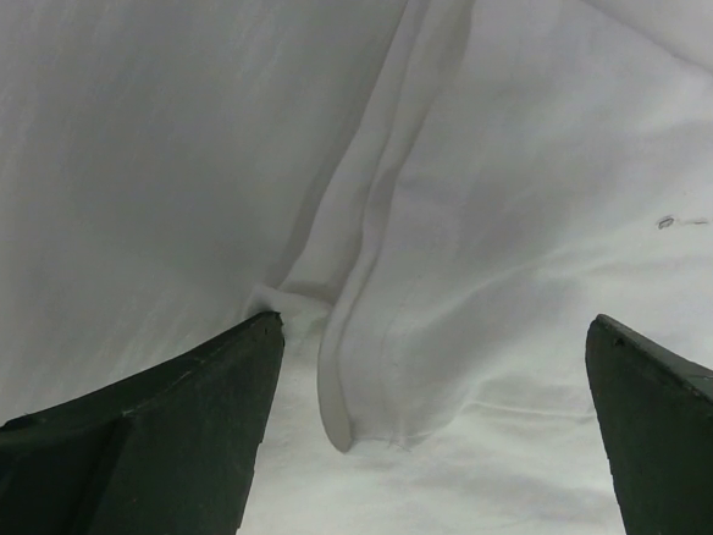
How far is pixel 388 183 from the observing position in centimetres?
14.2

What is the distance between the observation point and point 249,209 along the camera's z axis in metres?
0.14

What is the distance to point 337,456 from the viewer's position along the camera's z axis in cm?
18.7

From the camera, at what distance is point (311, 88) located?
0.13 meters

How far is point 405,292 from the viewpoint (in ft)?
0.52

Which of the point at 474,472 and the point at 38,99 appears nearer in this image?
the point at 38,99

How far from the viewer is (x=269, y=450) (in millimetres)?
180

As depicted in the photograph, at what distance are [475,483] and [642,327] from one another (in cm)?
9.0

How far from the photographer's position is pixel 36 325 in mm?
145

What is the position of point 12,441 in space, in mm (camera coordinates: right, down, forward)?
(-40, 20, 68)

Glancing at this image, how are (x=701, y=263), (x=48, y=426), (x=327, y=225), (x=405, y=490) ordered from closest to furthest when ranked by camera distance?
(x=48, y=426) < (x=327, y=225) < (x=701, y=263) < (x=405, y=490)

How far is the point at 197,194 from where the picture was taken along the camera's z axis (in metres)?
0.14

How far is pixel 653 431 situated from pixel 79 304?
0.452 ft

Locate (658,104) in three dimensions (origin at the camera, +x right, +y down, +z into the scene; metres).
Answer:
(0.088, -0.048, 0.143)

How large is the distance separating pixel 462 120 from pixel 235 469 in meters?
0.10

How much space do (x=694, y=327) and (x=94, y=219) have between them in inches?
8.00

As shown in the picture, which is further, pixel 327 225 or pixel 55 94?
pixel 327 225

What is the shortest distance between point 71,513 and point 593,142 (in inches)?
5.69

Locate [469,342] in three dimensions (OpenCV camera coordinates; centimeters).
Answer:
(3.8, 2.5, 17.2)

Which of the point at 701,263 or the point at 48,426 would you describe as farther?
the point at 701,263

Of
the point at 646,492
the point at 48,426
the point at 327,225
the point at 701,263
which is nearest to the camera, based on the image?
the point at 48,426

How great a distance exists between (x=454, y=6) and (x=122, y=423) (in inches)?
4.35

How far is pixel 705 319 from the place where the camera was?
0.19m
